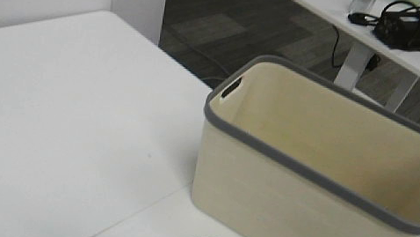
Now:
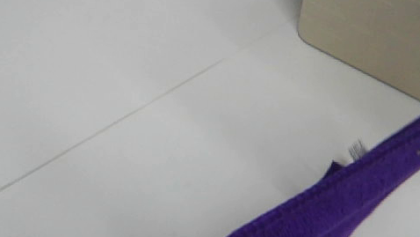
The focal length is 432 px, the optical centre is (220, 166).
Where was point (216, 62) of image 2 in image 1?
[114, 227]
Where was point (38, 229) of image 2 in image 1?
out of view
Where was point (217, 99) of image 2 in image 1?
out of view
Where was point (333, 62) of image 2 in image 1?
[220, 227]
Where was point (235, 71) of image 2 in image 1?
[131, 236]
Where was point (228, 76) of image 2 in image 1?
out of view
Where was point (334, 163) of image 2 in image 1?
out of view
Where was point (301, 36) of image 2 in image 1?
[193, 204]
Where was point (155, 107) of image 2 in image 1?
out of view
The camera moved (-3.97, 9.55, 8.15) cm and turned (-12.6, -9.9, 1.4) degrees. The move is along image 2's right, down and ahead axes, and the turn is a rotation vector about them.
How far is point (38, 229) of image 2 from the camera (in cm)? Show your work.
Match in image 1: out of view, so can't triangulate
Depth by eye ≈ 48.3 cm
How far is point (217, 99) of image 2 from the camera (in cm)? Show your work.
Match in image 1: out of view, so can't triangulate
Depth by eye ≈ 60.2 cm
